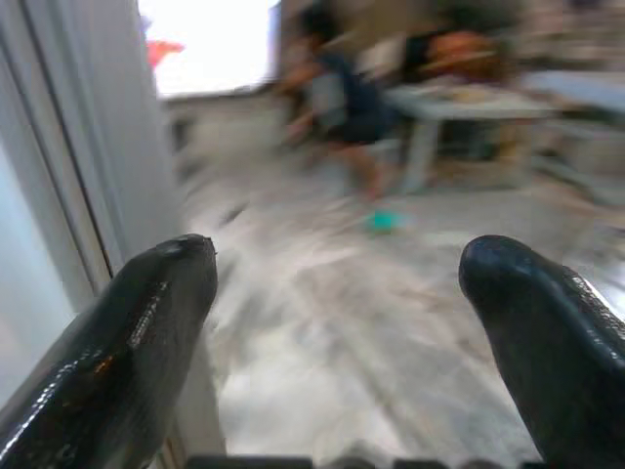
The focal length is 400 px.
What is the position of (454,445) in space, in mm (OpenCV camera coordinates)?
(331, 498, 937)

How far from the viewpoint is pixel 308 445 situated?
925mm

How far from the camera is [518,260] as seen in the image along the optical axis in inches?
3.30

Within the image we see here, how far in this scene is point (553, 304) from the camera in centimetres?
7.1

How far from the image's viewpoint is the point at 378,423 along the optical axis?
97.1 cm

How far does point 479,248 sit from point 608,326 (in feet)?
0.126

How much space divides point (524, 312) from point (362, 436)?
38.92 inches

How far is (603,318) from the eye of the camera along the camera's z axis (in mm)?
66

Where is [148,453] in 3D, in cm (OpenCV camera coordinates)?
(-3.2, 4.2, 7.6)

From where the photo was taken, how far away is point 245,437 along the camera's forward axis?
3.051 ft

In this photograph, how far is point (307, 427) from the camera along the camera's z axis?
0.957 meters

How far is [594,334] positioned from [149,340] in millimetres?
72

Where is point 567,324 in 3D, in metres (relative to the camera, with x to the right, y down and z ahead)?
(0.043, 0.015, 0.067)

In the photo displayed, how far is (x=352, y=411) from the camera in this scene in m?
0.993

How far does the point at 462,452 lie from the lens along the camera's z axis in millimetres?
924
